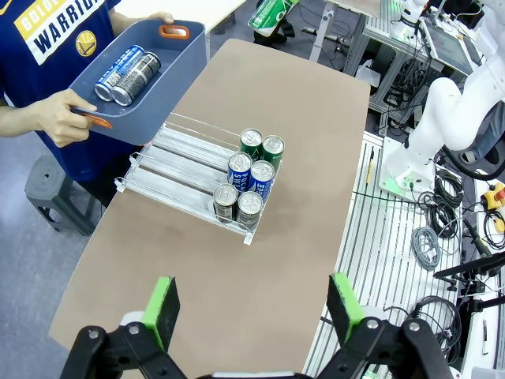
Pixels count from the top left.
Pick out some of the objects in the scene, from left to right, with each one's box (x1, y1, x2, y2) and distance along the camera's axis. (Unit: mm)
1. gray plastic stool: [24, 155, 95, 235]; 1162 mm
2. blue soda can: [95, 45, 145, 101]; 476 mm
3. metal wire rack: [115, 113, 267, 245]; 742 mm
4. blue soda can: [227, 152, 252, 193]; 609 mm
5. green soda can: [239, 129, 263, 162]; 636 mm
6. blue soda can: [248, 160, 275, 202]; 601 mm
7. green soda can: [263, 135, 285, 171]; 636 mm

